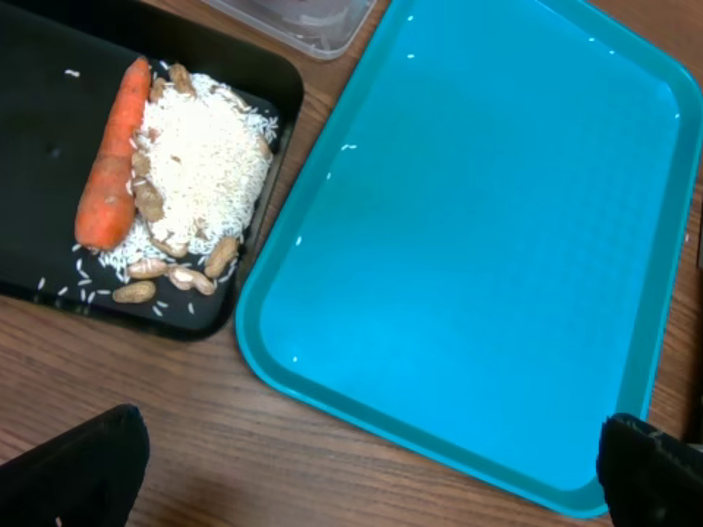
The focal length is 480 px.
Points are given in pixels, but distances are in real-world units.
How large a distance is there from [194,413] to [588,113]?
393mm

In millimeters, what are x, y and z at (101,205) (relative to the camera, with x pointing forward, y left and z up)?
(268, 137, 32)

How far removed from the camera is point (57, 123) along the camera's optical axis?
0.981ft

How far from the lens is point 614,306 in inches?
14.58

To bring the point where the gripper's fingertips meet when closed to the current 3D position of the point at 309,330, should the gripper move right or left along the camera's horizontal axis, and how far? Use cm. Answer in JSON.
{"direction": "left", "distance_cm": 3.0}

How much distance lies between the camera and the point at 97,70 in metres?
0.312

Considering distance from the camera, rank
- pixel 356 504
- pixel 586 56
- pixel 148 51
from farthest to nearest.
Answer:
pixel 586 56, pixel 148 51, pixel 356 504

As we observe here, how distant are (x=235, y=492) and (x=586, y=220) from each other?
0.329m

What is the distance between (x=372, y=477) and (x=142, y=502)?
0.135 m

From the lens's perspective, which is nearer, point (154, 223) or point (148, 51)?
point (154, 223)

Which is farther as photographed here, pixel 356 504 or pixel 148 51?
pixel 148 51

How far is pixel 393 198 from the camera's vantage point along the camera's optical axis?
34.4 centimetres

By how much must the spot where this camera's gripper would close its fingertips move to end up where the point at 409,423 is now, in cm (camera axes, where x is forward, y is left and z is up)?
(21.6, -3.5, -7.2)

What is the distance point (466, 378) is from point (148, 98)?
0.280 m

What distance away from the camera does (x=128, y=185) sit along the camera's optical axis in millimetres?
279

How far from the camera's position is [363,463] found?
0.303 m

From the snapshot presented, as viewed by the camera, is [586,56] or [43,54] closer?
[43,54]

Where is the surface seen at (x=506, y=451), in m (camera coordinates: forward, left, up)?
(0.323, -0.108, -0.131)

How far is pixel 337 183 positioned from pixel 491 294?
0.453 feet

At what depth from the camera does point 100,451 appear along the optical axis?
82 millimetres

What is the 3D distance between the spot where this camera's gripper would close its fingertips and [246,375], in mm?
216

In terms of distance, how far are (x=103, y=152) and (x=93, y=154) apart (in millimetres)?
25

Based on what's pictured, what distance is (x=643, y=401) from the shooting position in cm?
34.2

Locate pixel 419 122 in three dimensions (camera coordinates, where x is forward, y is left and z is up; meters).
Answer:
(0.364, -0.053, 0.109)

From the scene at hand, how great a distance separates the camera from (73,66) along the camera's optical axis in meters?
0.309

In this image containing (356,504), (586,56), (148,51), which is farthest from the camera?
(586,56)

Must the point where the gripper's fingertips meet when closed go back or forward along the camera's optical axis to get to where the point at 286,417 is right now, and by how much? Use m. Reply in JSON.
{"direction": "forward", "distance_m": 0.203}
